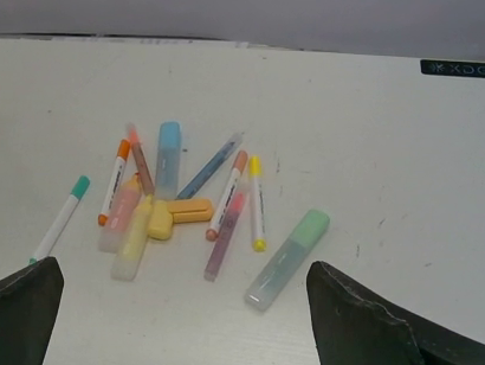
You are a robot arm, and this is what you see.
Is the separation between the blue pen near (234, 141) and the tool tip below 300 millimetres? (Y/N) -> N
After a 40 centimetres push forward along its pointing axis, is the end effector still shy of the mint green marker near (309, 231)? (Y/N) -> N
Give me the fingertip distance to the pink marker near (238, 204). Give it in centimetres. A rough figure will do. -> 34
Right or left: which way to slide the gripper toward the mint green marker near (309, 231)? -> right
